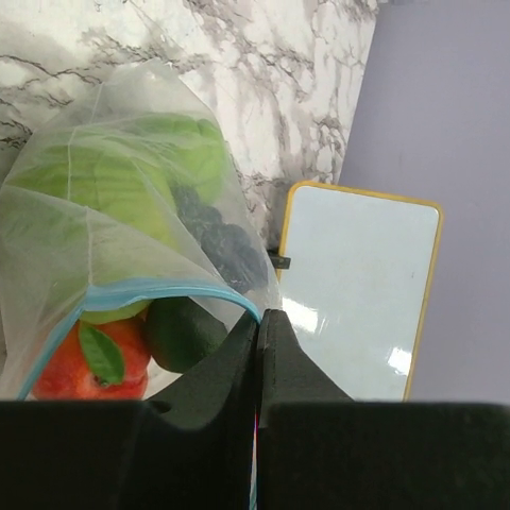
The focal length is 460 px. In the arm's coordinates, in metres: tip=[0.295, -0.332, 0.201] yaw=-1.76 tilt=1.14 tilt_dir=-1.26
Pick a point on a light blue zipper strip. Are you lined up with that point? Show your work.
Light blue zipper strip: pixel (112, 296)
Where the gripper would land if lowered straight down: (116, 278)
Error right in the image ≈ -0.010 m
Error up in the image ≈ -0.001 m
Image right, in the arm's axes = (cos(yaw), sin(yaw)) = (cos(-1.76), sin(-1.76)) = (-0.188, -0.982)
Image up, in the arm's axes = (-sin(yaw), cos(yaw)) = (0.982, -0.188)
Move = error right × image right + error up × image up = -0.010 × (-0.188, -0.982) + (-0.001) × (0.982, -0.188) = (0.001, 0.010) m
New position = tip + move = (0.295, -0.332) + (0.001, 0.010) = (0.296, -0.322) m
Length of the move = √(0.001² + 0.010²) = 0.010 m
Lined up (within 0.02 m)? 0.010 < 0.02, so yes
